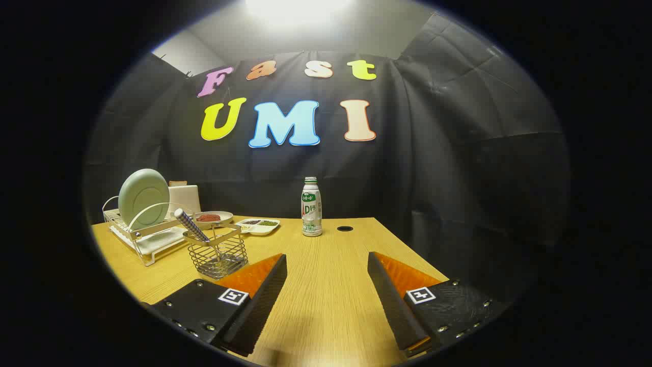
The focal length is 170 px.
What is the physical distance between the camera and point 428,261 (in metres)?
0.607

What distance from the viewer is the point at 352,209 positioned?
0.773 metres

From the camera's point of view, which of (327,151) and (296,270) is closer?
(296,270)

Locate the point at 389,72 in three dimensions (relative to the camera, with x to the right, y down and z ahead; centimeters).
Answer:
(42.2, -95.8, 83.0)

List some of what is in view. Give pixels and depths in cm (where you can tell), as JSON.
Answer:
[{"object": "dish rack", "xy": [145, 232]}, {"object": "spoon", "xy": [191, 224]}, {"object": "wooden table", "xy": [326, 285], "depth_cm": 22.7}, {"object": "small dish", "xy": [214, 218], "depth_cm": 57.0}, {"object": "wire basket", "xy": [219, 257]}, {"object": "pale green plate", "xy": [144, 198]}]

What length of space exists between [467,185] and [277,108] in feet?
3.233

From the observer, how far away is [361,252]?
14.18 inches

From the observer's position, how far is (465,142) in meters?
0.491

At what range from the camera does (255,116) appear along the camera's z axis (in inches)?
29.32

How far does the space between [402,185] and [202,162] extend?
3.537 ft

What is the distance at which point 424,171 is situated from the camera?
2.336 ft

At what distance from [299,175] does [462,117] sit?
0.816 metres

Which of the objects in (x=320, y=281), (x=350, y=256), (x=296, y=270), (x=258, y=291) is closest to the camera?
(x=258, y=291)

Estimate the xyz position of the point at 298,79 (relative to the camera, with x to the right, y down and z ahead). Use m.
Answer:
(-0.190, -0.765, 0.776)

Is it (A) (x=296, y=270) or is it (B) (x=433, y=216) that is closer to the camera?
(A) (x=296, y=270)

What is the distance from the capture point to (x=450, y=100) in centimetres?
51.5

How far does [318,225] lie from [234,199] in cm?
49.4

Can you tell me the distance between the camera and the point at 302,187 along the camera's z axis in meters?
0.755
